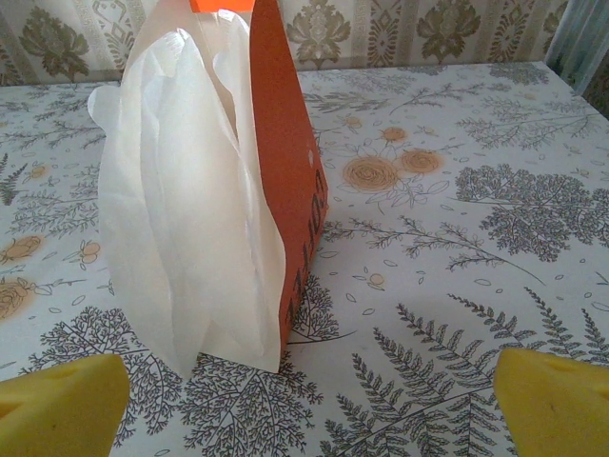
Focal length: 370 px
Q1. Depth to the spot at (271, 178), please.
1: 0.140 m
2: 0.097 m
A1. 1

Q2. farther from camera: the spot at (444, 395) than the spot at (552, 254)?
1: No
2: Yes
A2. 1

Q3. How far does the spot at (15, 249) lie from the point of view of this shot?
1: 0.484 m
2: 0.231 m
3: 0.111 m
4: 1.013 m
A3. 2

Q4. Quick one: depth of the spot at (116, 250)?
1: 0.146 m
2: 0.081 m
3: 0.262 m
4: 0.470 m
A4. 1

Q5. How far off is the spot at (130, 70) from whoever took this picture?
1: 0.213 m
2: 0.150 m
A5. 2

